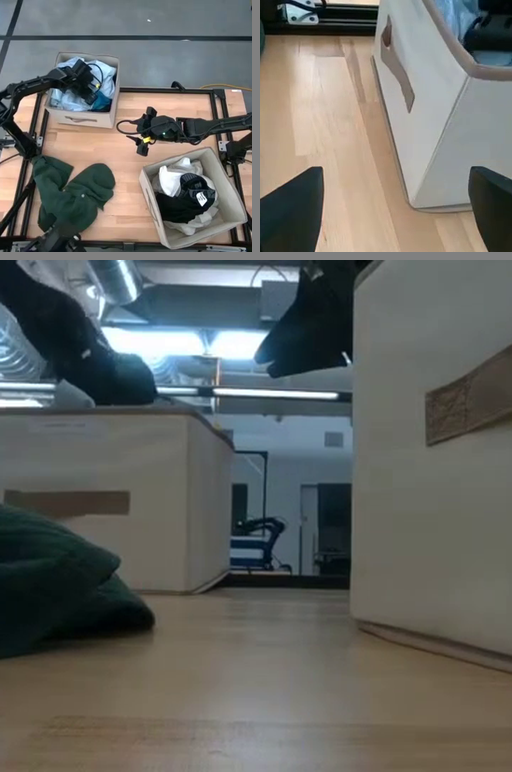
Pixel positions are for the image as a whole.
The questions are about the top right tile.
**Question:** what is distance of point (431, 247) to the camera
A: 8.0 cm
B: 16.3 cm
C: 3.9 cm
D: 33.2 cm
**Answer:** D

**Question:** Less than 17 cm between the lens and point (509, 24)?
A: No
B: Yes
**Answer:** A

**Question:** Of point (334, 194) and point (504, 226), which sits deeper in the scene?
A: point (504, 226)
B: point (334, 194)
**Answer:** B

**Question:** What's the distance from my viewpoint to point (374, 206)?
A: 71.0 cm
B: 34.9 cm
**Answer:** B

